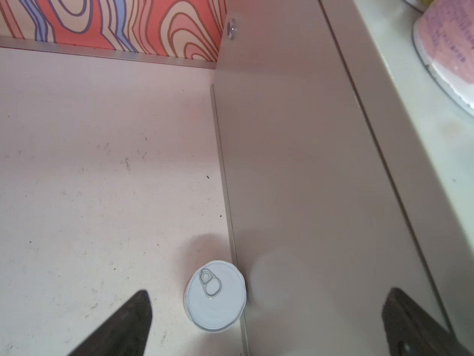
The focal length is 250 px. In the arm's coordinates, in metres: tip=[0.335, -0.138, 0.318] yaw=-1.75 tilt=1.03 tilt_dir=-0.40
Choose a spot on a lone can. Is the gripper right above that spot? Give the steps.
Lone can: pixel (215, 295)
Spot straight below the gripper: (192, 317)
Error right in the image ≈ 0.026 m
Error up in the image ≈ 0.022 m
Image right, in the arm's axes = (cos(yaw), sin(yaw)) = (cos(-1.75), sin(-1.75)) = (-0.178, -0.984)
Image up, in the arm's axes = (-sin(yaw), cos(yaw)) = (0.984, -0.178)
Move = error right × image right + error up × image up = 0.026 × (-0.178, -0.984) + 0.022 × (0.984, -0.178) = (0.017, -0.029) m
Target = tip + move = (0.335, -0.138) + (0.017, -0.029) = (0.352, -0.167) m
Distance to move = √(0.017² + (-0.029)²) = 0.034 m
Lined up (within 0.02 m)? 0.034 ≥ 0.02, so no
